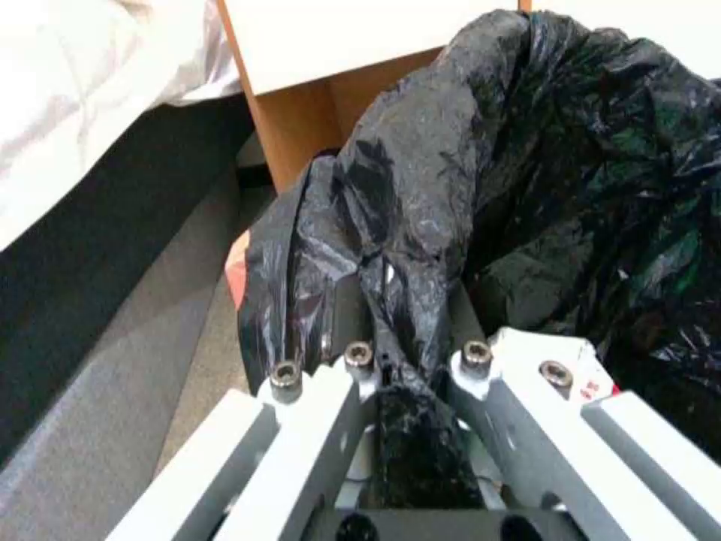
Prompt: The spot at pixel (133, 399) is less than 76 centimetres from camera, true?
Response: Yes

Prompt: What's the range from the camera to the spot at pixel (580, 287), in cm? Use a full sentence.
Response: The spot at pixel (580, 287) lies at roughly 20 centimetres from the camera.

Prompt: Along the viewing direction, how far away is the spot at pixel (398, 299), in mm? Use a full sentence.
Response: Looking through the camera, the spot at pixel (398, 299) is about 104 millimetres away.

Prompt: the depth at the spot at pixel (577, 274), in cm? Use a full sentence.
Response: The camera is separated from the spot at pixel (577, 274) by 20 centimetres.

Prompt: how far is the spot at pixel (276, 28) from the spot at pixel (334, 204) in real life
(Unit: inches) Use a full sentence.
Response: The spot at pixel (334, 204) and the spot at pixel (276, 28) sit about 16 inches from each other.

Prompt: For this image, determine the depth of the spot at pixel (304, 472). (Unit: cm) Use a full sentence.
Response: Seen from the camera, the spot at pixel (304, 472) lies at a depth of 7 centimetres.

